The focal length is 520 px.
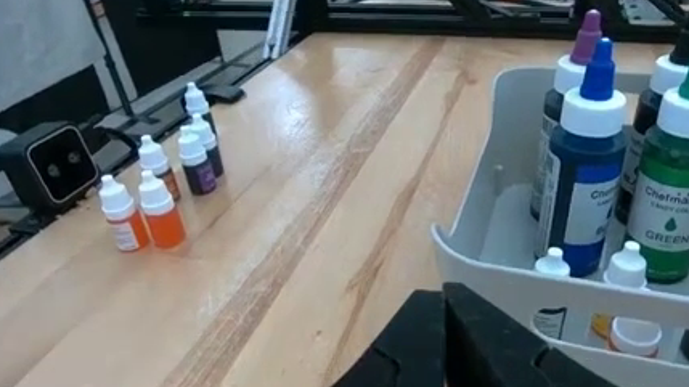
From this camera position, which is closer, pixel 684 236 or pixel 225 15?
pixel 684 236

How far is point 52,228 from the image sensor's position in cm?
36.6

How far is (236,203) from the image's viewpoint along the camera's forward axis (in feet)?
1.212

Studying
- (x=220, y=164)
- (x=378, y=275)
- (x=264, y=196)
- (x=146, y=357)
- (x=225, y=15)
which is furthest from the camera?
(x=225, y=15)

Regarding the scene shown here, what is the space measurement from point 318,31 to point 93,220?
1.447 feet

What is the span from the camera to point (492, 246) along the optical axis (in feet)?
0.957

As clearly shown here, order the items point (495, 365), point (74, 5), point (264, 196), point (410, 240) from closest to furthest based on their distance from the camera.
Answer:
point (495, 365) → point (410, 240) → point (264, 196) → point (74, 5)

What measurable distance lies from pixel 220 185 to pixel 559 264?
0.261 metres

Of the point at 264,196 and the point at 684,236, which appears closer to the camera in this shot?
the point at 684,236

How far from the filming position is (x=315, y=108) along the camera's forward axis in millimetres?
500

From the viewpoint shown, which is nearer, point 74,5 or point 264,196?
point 264,196

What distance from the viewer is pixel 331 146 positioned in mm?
428

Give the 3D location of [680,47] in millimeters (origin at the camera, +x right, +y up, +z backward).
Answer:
(160, 70, -239)

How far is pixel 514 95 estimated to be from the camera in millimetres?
304

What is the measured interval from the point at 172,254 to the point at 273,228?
0.062 metres

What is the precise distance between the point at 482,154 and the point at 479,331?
0.204m

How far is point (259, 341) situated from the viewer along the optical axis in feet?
0.842

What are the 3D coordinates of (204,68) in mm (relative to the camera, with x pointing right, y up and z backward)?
(-809, 730, -3179)

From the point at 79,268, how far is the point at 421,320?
295 mm

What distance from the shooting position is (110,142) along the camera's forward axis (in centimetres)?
44.3

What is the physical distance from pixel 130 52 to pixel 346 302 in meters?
2.725

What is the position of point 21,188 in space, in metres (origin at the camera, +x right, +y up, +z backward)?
(-0.212, 0.003, -0.365)

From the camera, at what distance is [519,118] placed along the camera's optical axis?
30.8 centimetres
